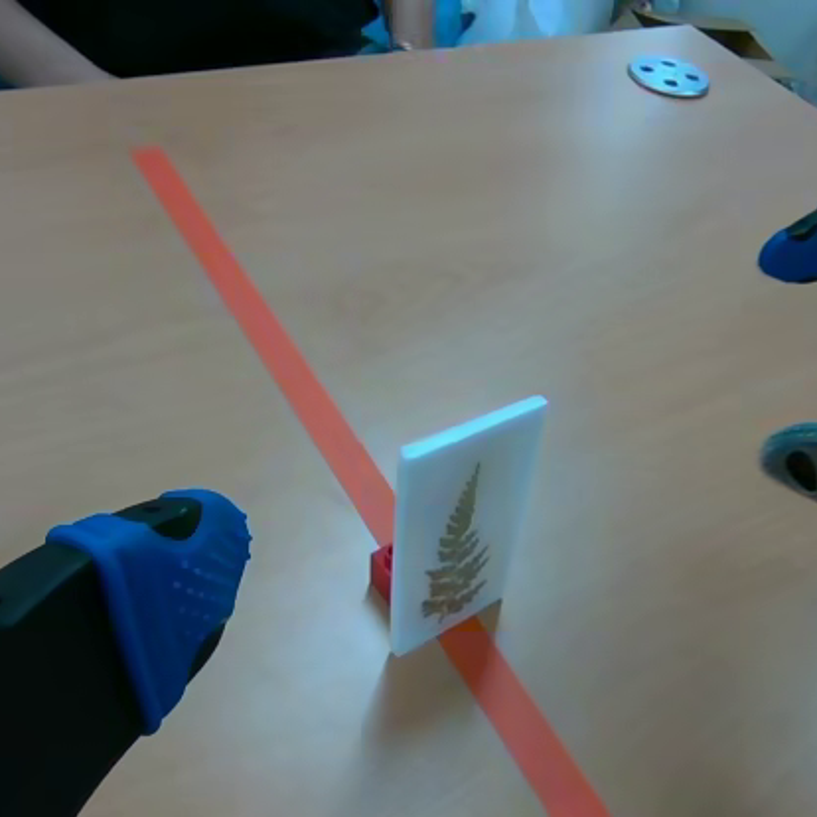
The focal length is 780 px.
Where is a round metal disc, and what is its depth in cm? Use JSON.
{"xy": [673, 77], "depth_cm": 64.2}
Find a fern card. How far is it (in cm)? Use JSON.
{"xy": [462, 482], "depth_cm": 24.6}
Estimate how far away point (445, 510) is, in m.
0.25
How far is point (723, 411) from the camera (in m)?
0.41
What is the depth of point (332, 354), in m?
0.39
